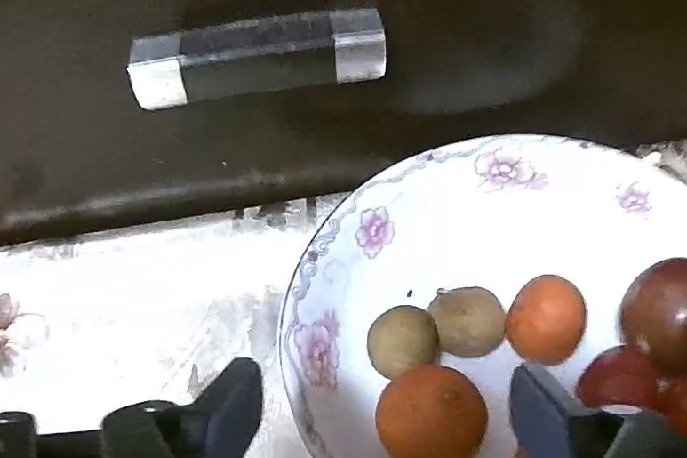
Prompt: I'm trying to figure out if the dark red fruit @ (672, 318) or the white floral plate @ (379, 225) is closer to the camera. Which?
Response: the dark red fruit

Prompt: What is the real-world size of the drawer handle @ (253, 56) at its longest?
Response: 9.0 centimeters

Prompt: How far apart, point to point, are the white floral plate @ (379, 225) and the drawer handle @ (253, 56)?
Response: 8.3 centimeters

